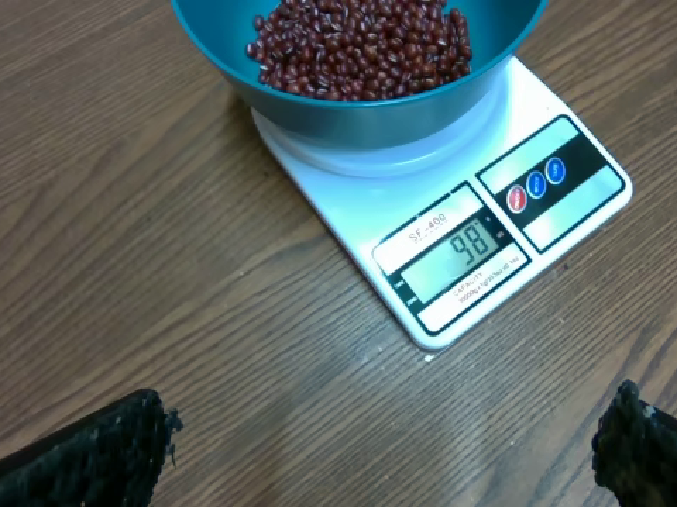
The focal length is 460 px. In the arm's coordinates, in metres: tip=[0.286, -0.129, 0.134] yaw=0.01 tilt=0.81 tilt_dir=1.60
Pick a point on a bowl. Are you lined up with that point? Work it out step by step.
Bowl: pixel (361, 85)
Where the gripper would land if lowered vertically: (394, 421)
Offset right in the picture ≈ -0.018 m
Offset up in the picture ≈ 0.160 m
Picture right, in the arm's axes = (cos(yaw), sin(yaw)) = (cos(0.01), sin(0.01)) = (1.000, 0.010)
Picture up, in the arm's axes = (-sin(yaw), cos(yaw)) = (-0.010, 1.000)
Move = offset right × picture right + offset up × picture up = -0.018 × (1.000, 0.010) + 0.160 × (-0.010, 1.000) = (-0.020, 0.160) m
Goal = tip + move = (0.286, -0.129) + (-0.020, 0.160) = (0.266, 0.031) m
Distance to move = √((-0.020)² + 0.160²) = 0.161 m
Lined up (within 0.02 m)? 0.161 ≥ 0.02, so no
